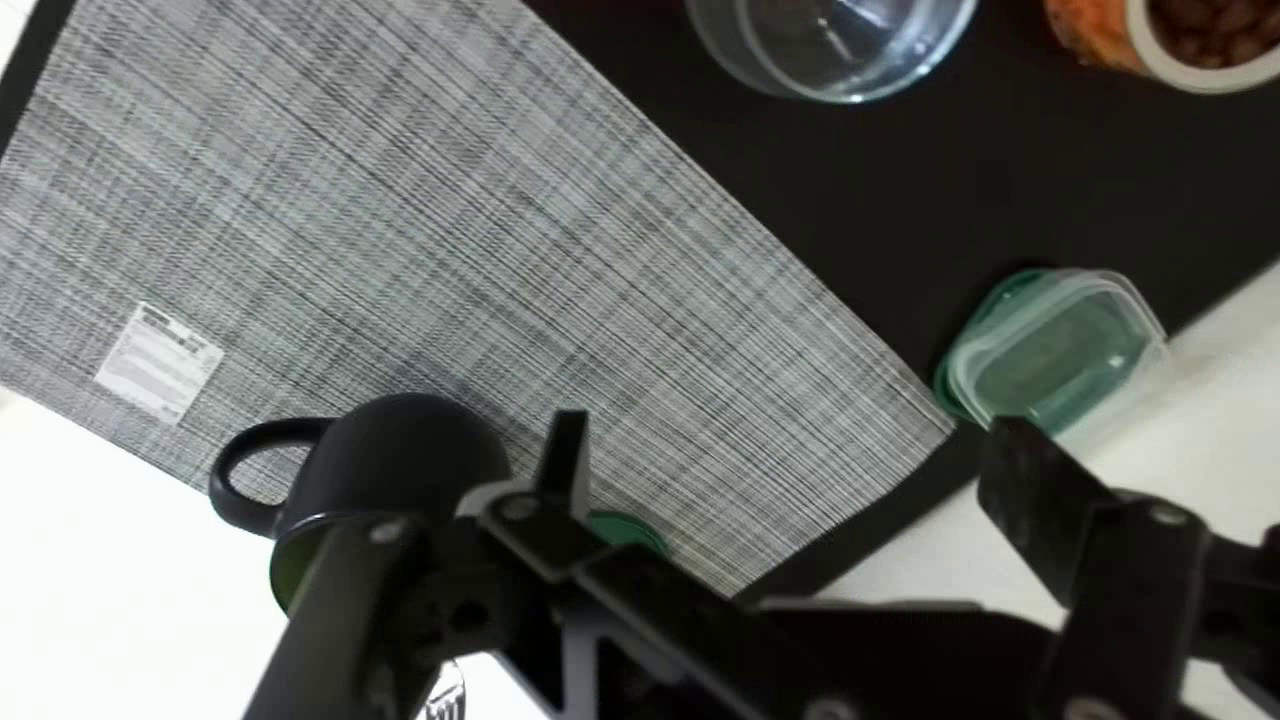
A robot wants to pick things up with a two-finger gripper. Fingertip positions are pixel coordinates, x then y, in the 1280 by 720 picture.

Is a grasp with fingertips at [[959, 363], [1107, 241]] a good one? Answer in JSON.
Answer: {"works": false, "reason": "finger_hits_object"}

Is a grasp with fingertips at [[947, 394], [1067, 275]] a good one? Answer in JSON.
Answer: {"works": false, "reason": "too_narrow"}

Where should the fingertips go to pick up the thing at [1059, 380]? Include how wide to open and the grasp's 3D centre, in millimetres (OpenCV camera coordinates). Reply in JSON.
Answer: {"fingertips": [[1014, 405], [1130, 275]], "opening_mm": 86, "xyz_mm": [223, -10, 385]}

